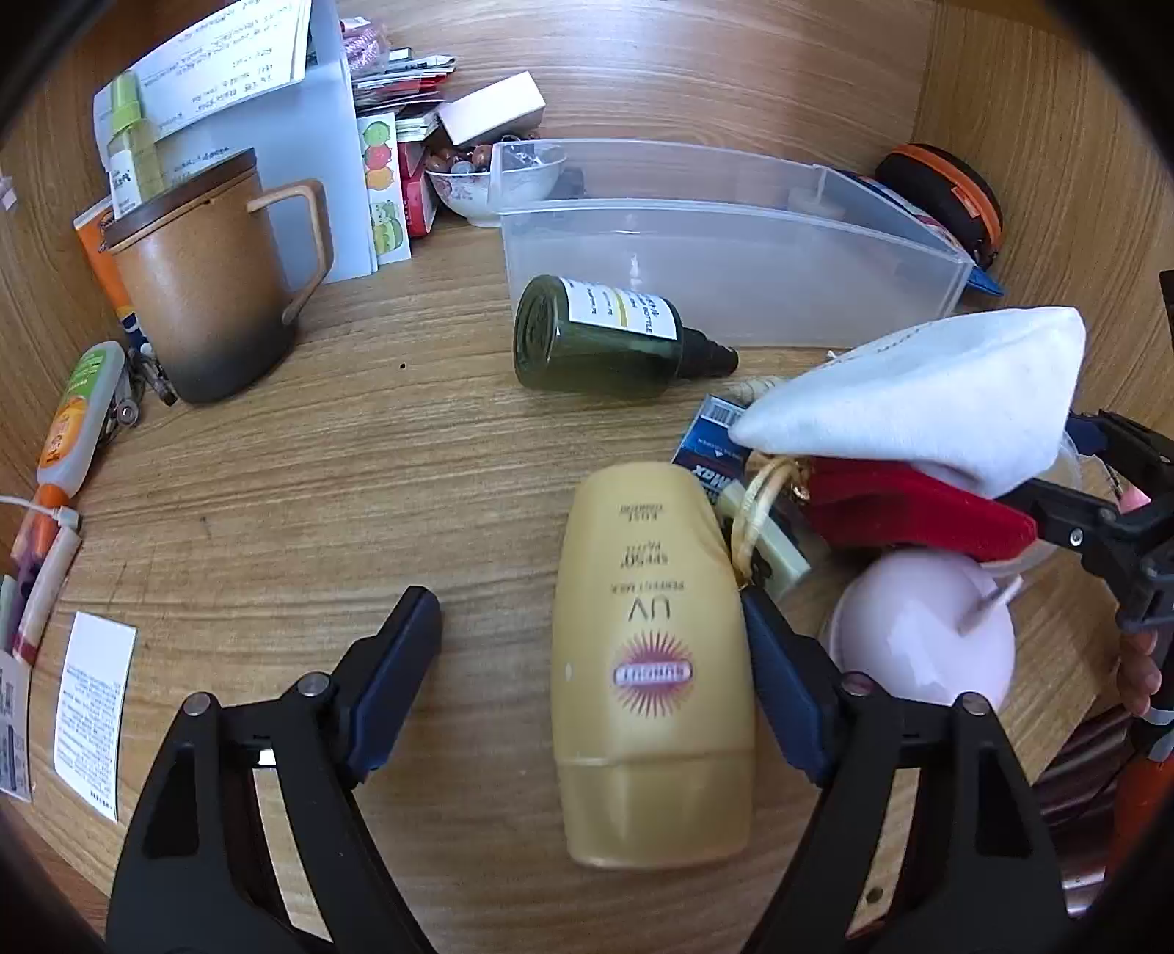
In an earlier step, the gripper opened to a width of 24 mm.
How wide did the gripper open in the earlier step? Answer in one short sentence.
The gripper opened to 24 mm.

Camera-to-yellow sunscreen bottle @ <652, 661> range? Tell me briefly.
Close to 8.5 centimetres.

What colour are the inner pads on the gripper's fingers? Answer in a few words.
Dark blue

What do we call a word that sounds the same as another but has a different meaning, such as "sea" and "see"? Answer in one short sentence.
It is called a homophone.

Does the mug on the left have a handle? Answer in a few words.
Yes, it does.

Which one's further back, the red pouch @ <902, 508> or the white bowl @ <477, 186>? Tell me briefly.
My answer is the white bowl.

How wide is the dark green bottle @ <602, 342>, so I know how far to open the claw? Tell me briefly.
I'd say 3.8 centimetres.

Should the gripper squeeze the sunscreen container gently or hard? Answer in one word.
Gently

